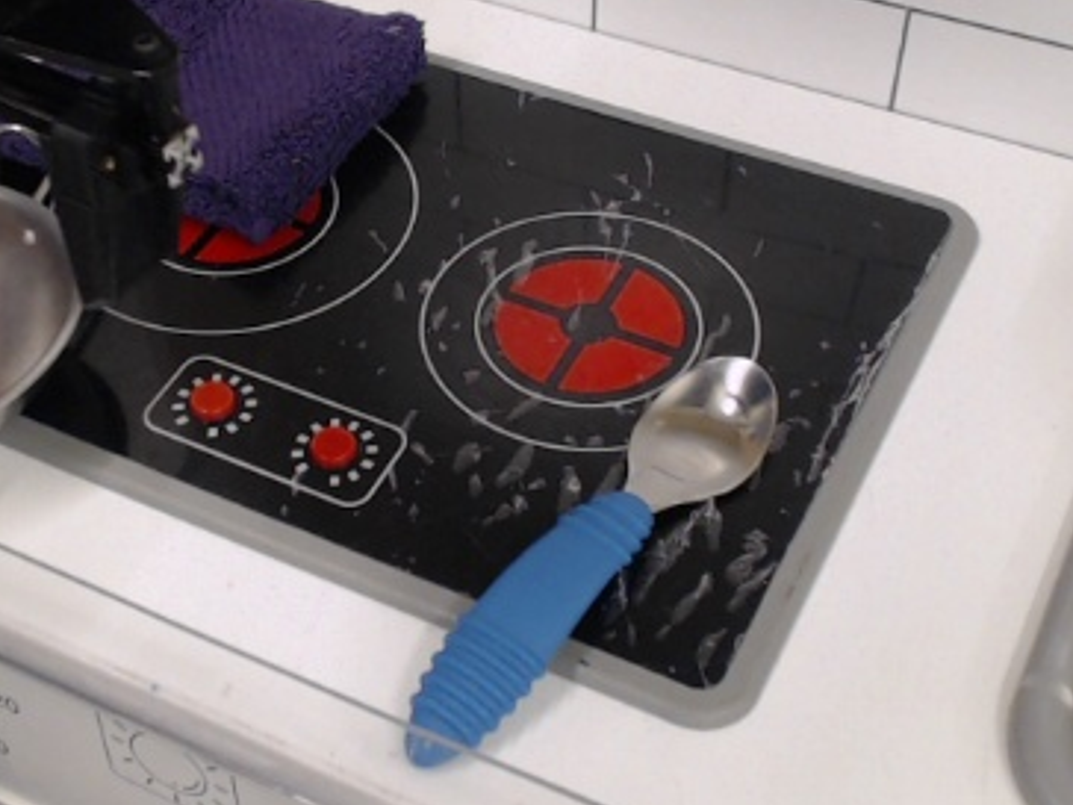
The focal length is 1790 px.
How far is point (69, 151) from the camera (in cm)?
35.3
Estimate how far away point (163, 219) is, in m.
0.391
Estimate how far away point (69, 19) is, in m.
0.353
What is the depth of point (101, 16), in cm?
35.3
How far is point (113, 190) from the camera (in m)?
0.361
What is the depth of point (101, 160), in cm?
35.4
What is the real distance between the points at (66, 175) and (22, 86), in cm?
2.4
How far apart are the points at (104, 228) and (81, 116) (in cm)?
2.5
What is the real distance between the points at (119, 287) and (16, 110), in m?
0.042
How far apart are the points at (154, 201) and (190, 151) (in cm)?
3.1
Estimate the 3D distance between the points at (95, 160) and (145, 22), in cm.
2.9
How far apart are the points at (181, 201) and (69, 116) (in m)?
0.039
